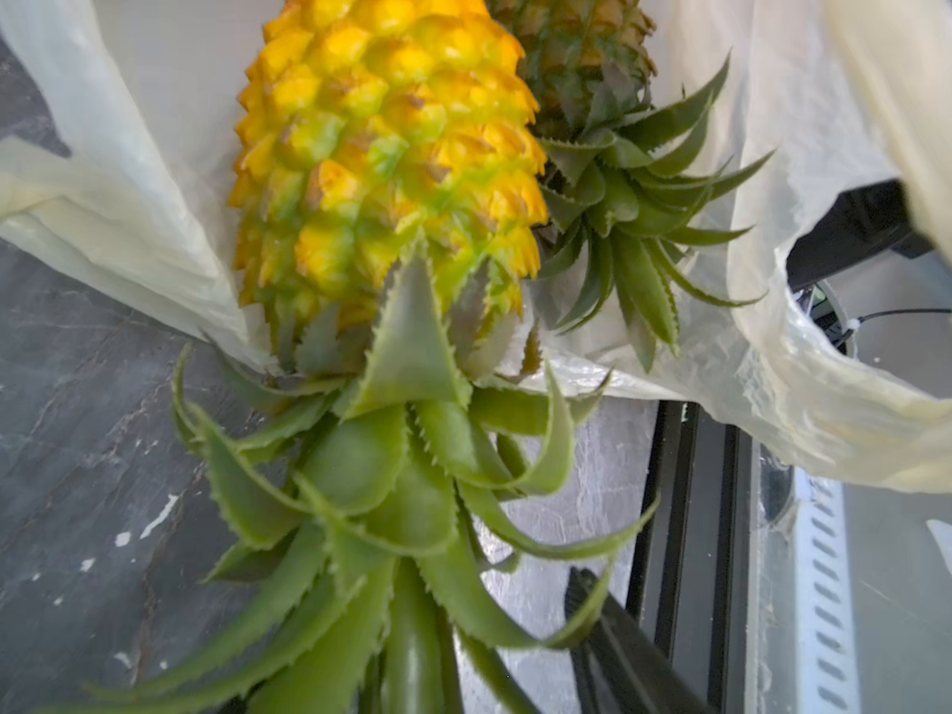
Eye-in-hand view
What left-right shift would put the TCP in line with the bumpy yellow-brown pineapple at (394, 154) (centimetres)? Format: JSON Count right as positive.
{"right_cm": -1.4}

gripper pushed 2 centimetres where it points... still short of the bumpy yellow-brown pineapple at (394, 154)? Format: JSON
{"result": true}

